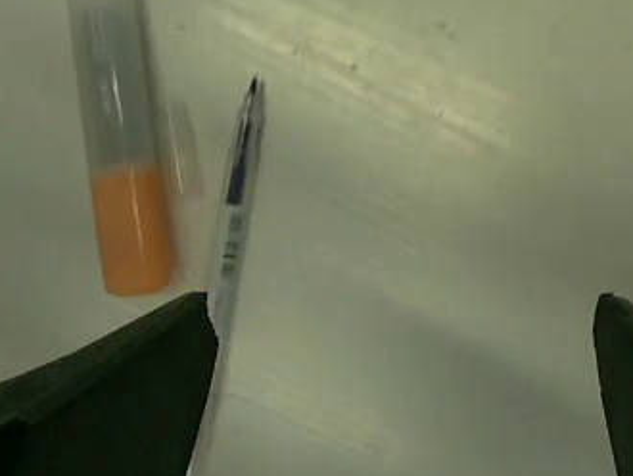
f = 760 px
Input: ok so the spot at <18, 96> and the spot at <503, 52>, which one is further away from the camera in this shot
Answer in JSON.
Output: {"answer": "spot at <18, 96>"}
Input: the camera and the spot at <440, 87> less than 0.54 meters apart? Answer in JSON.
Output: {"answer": true}
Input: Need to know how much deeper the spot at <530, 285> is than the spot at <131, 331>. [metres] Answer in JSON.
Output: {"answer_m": 0.123}
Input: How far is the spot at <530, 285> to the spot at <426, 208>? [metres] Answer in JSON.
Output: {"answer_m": 0.044}
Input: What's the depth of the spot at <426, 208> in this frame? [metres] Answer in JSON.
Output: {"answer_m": 0.259}
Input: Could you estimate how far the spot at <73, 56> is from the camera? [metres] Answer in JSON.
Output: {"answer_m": 0.280}
